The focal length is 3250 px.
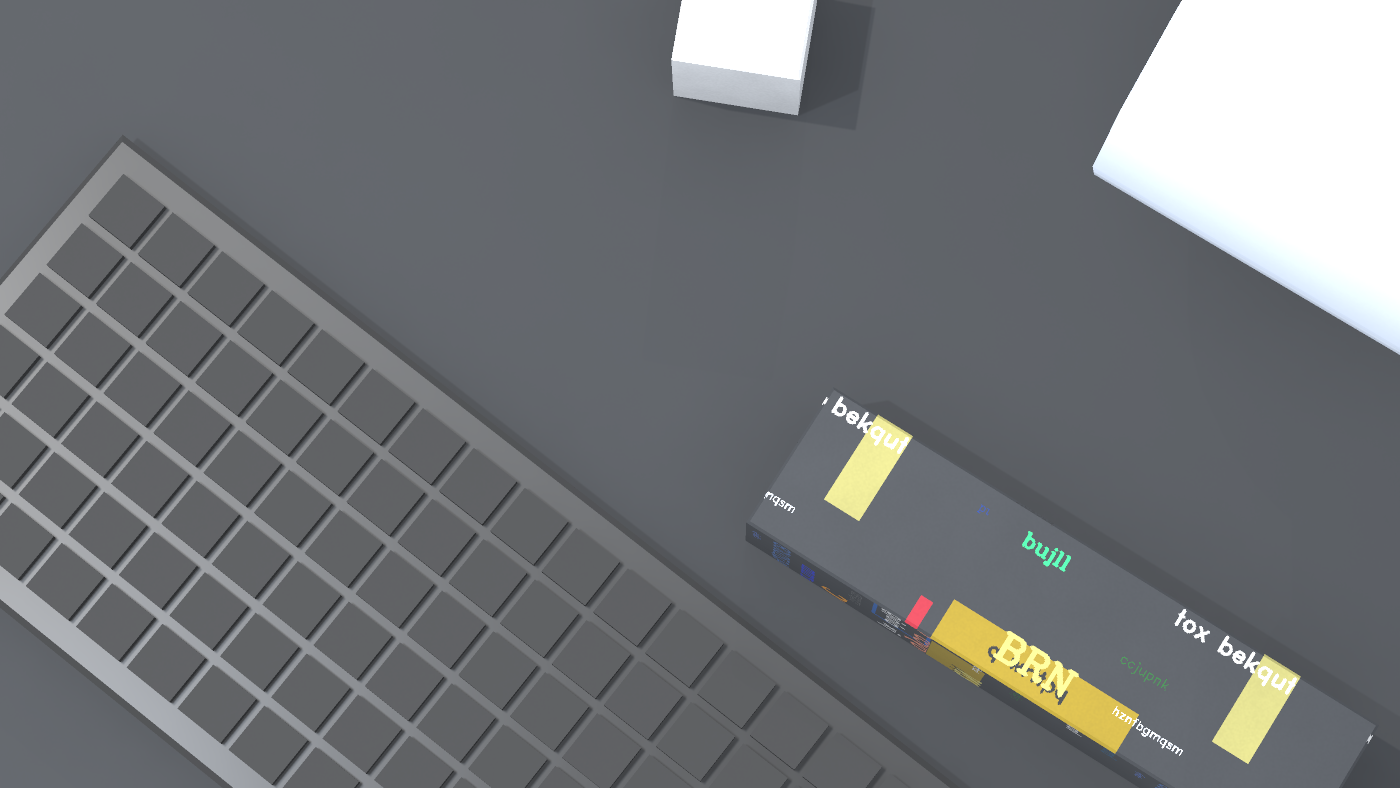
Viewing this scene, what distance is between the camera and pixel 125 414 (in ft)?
3.10

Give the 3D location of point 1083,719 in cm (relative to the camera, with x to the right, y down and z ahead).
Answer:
(10.7, 9.1, 90.4)

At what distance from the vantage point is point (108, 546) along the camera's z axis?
93.5 centimetres

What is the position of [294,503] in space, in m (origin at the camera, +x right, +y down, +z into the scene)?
(-0.117, 0.032, 0.937)

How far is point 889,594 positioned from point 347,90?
0.747 ft

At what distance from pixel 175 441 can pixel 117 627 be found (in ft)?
0.18

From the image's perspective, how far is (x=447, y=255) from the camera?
968mm

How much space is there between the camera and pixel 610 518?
939mm

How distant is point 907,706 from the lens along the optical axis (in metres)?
0.94

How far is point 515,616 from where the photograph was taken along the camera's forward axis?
3.050 ft

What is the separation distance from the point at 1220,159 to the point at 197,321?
1.420ft

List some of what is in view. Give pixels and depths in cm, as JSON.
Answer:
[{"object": "box", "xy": [1043, 616], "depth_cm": 91.0}]

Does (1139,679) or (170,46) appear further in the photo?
(170,46)

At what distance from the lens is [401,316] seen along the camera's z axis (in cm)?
96.5

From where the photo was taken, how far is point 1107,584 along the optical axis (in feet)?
2.99

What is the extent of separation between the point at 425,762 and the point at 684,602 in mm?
87
